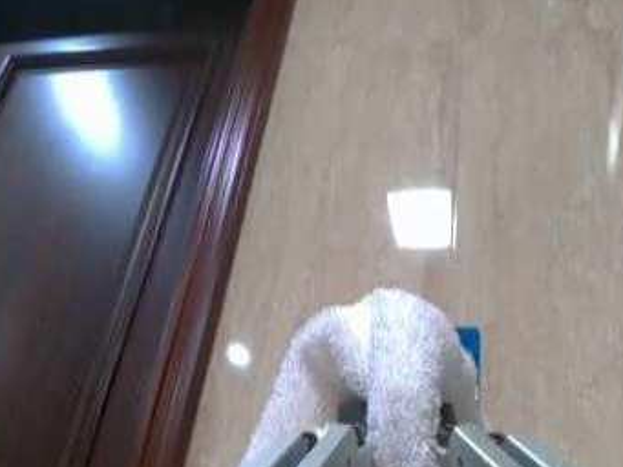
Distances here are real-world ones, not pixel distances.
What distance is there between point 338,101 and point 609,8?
35.5 cm

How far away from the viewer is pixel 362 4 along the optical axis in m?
0.845

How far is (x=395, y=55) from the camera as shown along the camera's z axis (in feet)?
2.555

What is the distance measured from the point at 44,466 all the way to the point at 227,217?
0.320 meters

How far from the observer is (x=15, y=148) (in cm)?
105.7

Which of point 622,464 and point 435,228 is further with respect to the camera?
point 435,228

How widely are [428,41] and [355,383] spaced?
622 mm

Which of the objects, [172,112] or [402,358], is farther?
[172,112]

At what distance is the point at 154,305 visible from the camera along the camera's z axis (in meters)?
0.812

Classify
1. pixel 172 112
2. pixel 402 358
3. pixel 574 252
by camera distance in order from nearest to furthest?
pixel 402 358 → pixel 574 252 → pixel 172 112

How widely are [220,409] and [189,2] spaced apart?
2.324 feet

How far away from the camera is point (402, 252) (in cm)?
62.9

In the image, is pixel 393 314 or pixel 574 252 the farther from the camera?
pixel 574 252

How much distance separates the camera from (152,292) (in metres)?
0.828

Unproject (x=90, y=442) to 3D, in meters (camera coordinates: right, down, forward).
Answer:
(-0.265, 0.189, 0.744)

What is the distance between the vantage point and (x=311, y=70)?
31.81 inches

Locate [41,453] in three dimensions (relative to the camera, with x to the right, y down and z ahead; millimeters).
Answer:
(-328, 202, 757)

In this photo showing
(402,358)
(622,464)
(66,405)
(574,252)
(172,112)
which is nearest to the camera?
(402,358)

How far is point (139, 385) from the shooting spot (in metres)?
0.756

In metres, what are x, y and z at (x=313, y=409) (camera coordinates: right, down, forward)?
(0.001, 0.049, 0.221)

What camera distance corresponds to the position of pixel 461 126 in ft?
2.271

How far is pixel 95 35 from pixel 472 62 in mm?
759

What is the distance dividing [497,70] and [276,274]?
33.2cm
